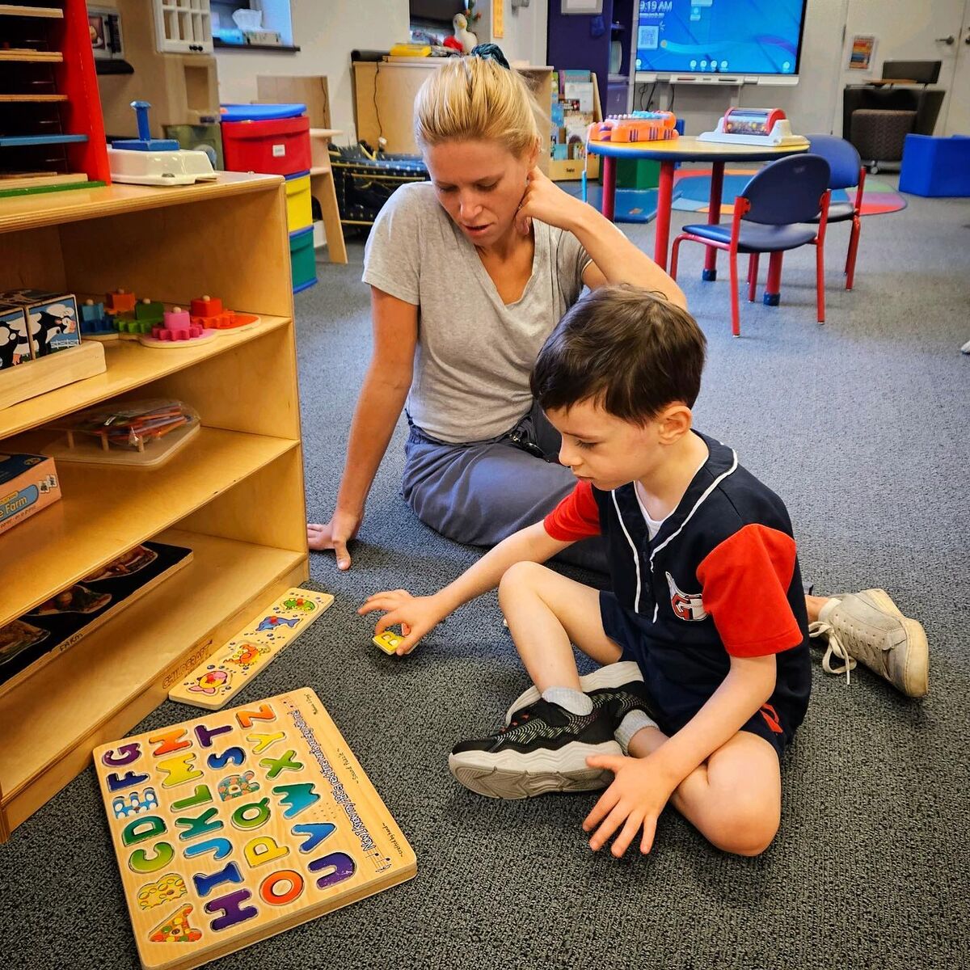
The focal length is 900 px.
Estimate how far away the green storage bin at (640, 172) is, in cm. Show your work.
Edge pixels: (616, 174), (659, 174)
Physical size ≈ 27.8 cm
Size in pixels = 659 - 616 = 43 px
Distance = focal length × physical size / size in pixels = 900 × 27.8 / 43 = 581.9 cm
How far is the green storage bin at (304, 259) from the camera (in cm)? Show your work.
Edge pixels: (301, 230), (304, 290)
Physical size ≈ 24.3 cm
Size in pixels = √((304 - 301)² + (290 - 230)²) = 60 px
Distance = focal length × physical size / size in pixels = 900 × 24.3 / 60 = 364.5 cm
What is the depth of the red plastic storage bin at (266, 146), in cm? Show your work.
Edge pixels: (222, 146), (311, 146)
Physical size ≈ 31.5 cm
Size in pixels = 311 - 222 = 89 px
Distance = focal length × physical size / size in pixels = 900 × 31.5 / 89 = 318.5 cm
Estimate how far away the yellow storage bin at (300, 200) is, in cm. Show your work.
Edge pixels: (297, 176), (301, 231)
Physical size ≈ 21.4 cm
Size in pixels = √((301 - 297)² + (231 - 176)²) = 55 px
Distance = focal length × physical size / size in pixels = 900 × 21.4 / 55 = 350.2 cm
